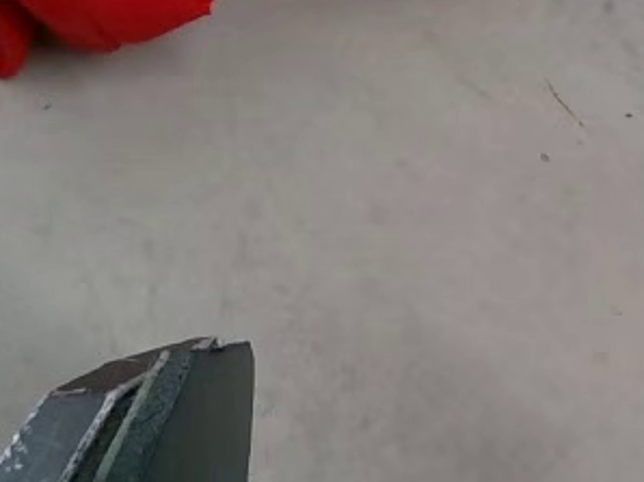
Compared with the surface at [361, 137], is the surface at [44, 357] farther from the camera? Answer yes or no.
no

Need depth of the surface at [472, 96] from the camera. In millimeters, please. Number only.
187

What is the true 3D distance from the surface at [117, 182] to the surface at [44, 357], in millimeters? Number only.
34

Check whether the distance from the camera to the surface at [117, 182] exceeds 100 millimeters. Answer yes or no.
yes

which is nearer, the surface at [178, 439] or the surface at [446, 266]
surface at [178, 439]

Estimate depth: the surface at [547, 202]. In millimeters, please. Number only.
171

